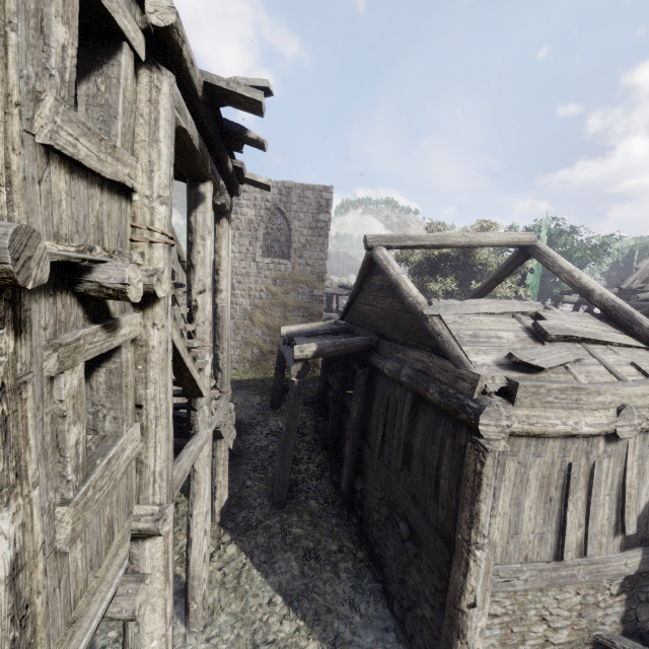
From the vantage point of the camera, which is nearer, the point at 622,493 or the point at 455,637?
the point at 455,637

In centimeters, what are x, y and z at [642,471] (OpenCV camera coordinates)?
(549, 253, 561)

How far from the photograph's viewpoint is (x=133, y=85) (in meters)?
3.24

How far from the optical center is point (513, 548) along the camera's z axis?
5.12 metres

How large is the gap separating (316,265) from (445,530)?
48.9 ft

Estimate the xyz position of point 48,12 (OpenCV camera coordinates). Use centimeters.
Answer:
(-182, -206, 214)

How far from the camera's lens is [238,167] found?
6875mm

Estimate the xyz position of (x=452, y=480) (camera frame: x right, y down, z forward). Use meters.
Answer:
(2.08, 2.52, 5.26)

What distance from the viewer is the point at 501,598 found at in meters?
5.13

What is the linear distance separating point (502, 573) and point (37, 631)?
579 centimetres

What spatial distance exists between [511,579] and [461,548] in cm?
119

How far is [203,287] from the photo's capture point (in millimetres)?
5980

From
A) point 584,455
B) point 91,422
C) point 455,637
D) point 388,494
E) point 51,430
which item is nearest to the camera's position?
point 51,430

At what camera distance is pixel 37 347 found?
2156 millimetres

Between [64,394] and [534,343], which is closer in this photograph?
[64,394]

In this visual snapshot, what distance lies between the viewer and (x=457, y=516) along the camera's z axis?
4.99 meters

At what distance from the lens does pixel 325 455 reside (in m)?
11.3

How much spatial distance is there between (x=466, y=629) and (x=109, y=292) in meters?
6.34

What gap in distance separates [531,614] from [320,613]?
13.0 ft

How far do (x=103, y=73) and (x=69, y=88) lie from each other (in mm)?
965

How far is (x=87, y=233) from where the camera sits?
2.71 m

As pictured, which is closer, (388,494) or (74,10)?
(74,10)

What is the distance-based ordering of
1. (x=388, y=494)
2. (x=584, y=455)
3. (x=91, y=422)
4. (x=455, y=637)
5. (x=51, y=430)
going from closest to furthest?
(x=51, y=430) → (x=91, y=422) → (x=455, y=637) → (x=584, y=455) → (x=388, y=494)
